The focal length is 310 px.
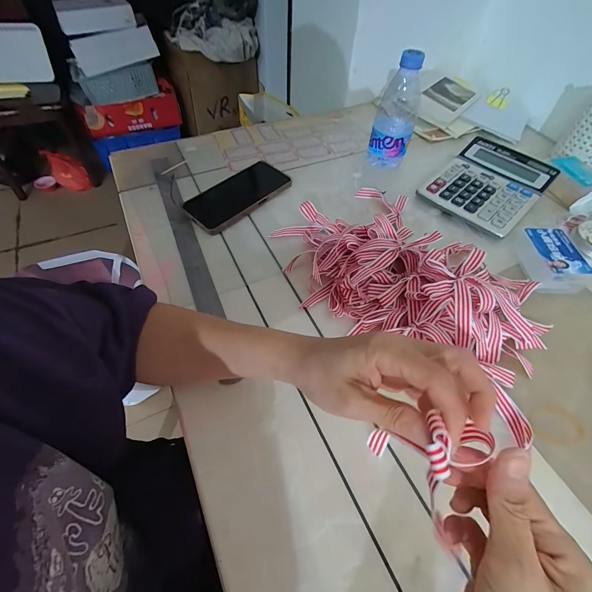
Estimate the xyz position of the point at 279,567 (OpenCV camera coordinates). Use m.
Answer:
(-0.012, 0.204, 0.235)

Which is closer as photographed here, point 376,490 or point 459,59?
point 376,490

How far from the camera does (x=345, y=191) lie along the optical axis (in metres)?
0.509

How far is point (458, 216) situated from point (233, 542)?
0.487m

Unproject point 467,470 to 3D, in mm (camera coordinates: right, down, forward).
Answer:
(102, 104, 187)

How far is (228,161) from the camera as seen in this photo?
1.758 feet

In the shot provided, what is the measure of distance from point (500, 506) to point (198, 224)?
422 mm

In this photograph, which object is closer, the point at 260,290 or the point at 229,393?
the point at 229,393

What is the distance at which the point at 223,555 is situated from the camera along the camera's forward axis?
0.237m

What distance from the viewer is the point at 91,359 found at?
0.238 metres

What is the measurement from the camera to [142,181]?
500 mm

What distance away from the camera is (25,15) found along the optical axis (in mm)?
1359

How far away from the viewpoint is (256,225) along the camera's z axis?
0.449m

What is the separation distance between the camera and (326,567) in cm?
23.5

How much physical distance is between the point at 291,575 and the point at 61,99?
2000 millimetres

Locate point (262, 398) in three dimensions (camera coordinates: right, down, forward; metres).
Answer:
(-0.033, 0.100, 0.307)

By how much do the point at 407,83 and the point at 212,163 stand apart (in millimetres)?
326

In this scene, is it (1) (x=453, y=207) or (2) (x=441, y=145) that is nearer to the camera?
(1) (x=453, y=207)

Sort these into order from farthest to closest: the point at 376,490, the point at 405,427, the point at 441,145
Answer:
the point at 441,145
the point at 376,490
the point at 405,427

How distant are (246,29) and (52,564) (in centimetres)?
202.0

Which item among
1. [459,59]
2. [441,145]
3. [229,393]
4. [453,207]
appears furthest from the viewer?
[459,59]

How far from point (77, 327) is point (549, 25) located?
3.645 ft

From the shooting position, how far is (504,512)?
155mm
